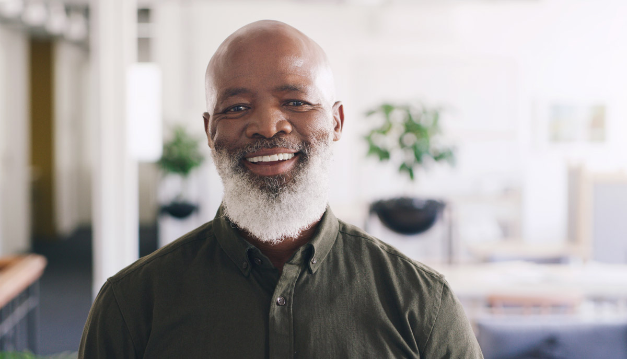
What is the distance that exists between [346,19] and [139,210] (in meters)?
5.08

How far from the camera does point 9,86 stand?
6348 millimetres

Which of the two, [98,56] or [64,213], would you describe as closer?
[98,56]

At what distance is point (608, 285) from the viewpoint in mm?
2854

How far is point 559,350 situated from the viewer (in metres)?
2.25

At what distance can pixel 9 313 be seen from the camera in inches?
110

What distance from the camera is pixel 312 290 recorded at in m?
0.93

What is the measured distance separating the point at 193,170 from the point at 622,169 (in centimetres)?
417

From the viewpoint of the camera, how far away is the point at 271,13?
233 inches

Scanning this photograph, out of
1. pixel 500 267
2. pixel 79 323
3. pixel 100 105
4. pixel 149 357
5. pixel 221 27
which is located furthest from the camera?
pixel 221 27

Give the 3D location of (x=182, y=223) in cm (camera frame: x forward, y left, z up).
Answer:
(596, 158, -53)

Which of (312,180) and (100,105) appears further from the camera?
(100,105)

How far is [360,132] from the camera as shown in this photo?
5855 millimetres

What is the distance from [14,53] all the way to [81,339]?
686 cm

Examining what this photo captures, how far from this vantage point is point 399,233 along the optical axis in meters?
2.26

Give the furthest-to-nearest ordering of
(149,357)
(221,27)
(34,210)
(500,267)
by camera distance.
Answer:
(34,210)
(221,27)
(500,267)
(149,357)

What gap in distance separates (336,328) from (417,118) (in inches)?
62.1

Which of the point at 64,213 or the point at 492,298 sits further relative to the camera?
the point at 64,213

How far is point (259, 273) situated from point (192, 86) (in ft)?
17.4

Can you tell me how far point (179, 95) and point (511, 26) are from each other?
407cm

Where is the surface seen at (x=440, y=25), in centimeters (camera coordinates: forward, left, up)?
(586, -150, 181)

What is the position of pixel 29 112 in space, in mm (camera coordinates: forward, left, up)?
(7559, 4327, 1019)

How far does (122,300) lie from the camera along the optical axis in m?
0.92
